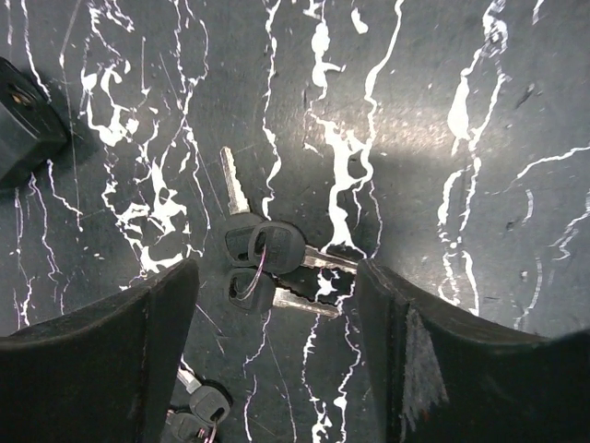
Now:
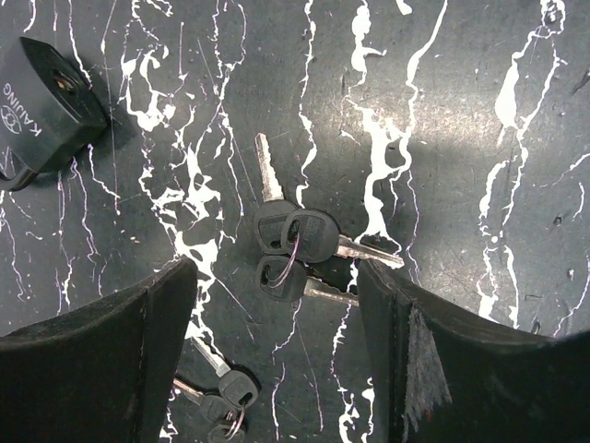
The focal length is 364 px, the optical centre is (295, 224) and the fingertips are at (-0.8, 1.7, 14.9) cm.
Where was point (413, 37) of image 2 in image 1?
[370, 54]
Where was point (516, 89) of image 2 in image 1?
[467, 102]
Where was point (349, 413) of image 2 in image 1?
[322, 423]
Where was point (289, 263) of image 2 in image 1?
[257, 275]
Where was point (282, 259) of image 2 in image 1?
[250, 271]
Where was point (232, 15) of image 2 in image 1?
[194, 31]
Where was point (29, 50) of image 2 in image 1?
out of view
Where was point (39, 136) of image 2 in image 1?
out of view
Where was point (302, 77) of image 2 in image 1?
[265, 91]
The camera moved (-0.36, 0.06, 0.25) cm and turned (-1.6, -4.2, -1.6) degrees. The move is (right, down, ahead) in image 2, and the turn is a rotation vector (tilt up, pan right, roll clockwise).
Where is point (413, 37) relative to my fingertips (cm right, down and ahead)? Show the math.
In image 1: (370, 54)
Lens distortion: small
Without the rotation = (370, 54) rotated by (1.6, 4.2, 1.6) degrees = (405, 41)
Parallax in x = 405 - 413 = -8 px, too small to triangulate
Estimated depth ~ 16.5 cm
Right of the camera = (x - centre x) * depth / focal length = (413 - 295) * 16.5 / 364 = 5.3 cm
Down from the camera = (y - centre y) * depth / focal length = (37 - 224) * 16.5 / 364 = -8.5 cm
From the fingertips = (right, down, depth) - fingertips = (5.3, -8.5, 16.5) - (-0.8, 1.7, 14.9) = (6.1, -10.2, 1.6) cm
Would closing now pinch that exact spot? no
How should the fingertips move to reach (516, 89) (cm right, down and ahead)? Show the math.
In image 1: (467, 102)
Lens distortion: small, but the shift is too small to rely on once the turn is undone
Estimated depth ~ 15.9 cm
Right of the camera ~ 9.8 cm
Down from the camera ~ -6.0 cm
From the fingertips = (right, down, depth) - fingertips = (9.8, -6.0, 15.9) - (-0.8, 1.7, 14.9) = (10.6, -7.7, 1.0) cm
Would closing now pinch that exact spot? no
